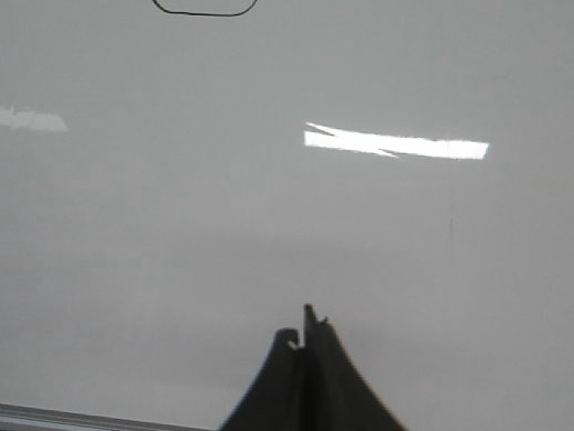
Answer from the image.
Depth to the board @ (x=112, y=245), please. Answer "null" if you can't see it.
14.6 inches
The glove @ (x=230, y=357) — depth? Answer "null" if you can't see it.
null
